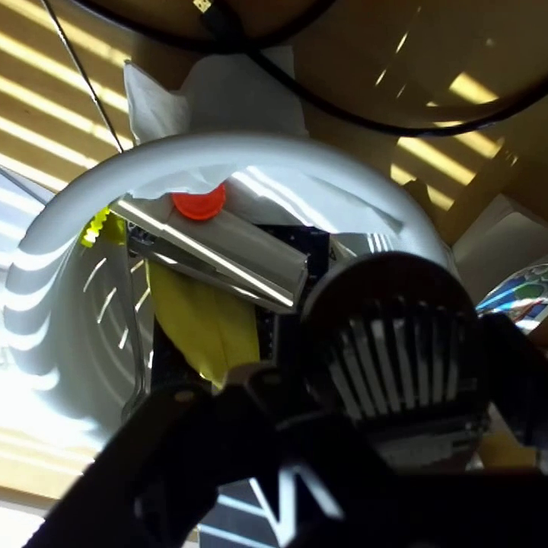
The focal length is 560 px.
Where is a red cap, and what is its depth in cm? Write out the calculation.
Pixel: (199, 206)
Edges: (177, 209), (225, 198)
Size in the image = sqrt((225 - 177)^2 + (209 - 198)^2) = 49 px
Actual size: about 2.9 cm
Depth = focal length * actual size / size in the image = 560 * 2.9 / 49 = 33.1 cm
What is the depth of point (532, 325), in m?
0.563
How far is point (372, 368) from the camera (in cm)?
14.8
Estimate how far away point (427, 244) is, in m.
0.316
